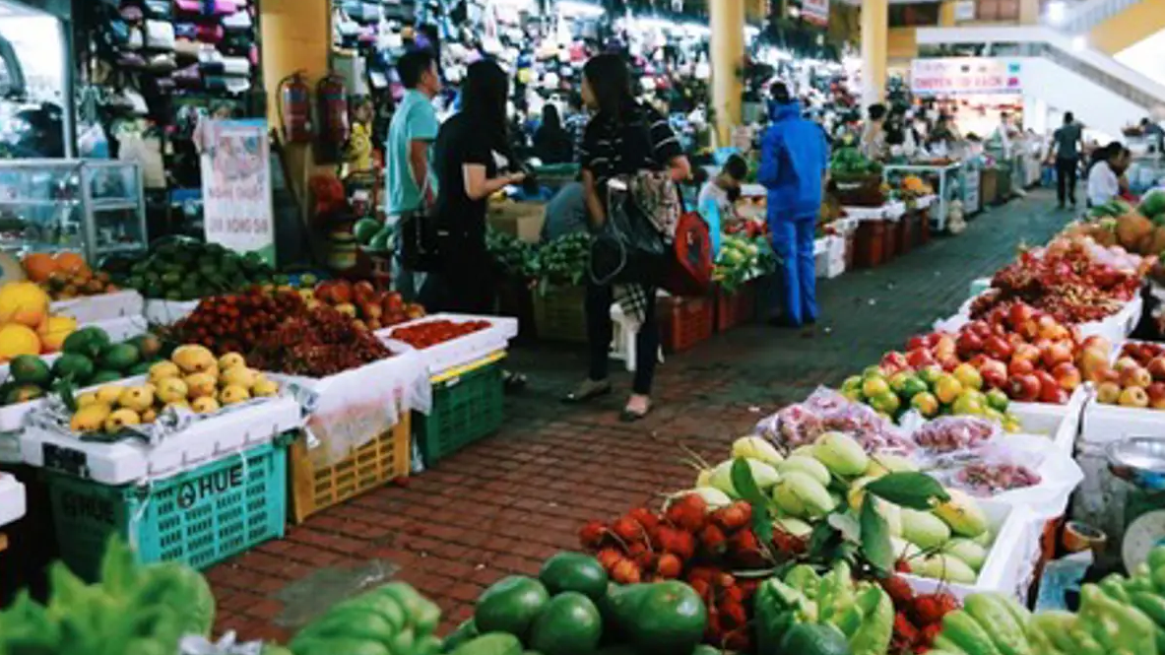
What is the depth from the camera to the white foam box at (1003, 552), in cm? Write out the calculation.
Edge pixels: (905, 575), (1033, 574)
Physical size parallel to the image plane ≈ 32.2 cm
Size in pixels = √((1033 − 905)² + (575 − 574)²) = 128 px
Focal length ≈ 1010 px
Distance = focal length × physical size ÷ size in pixels = 1010 × 32.2 ÷ 128 = 254.1 cm
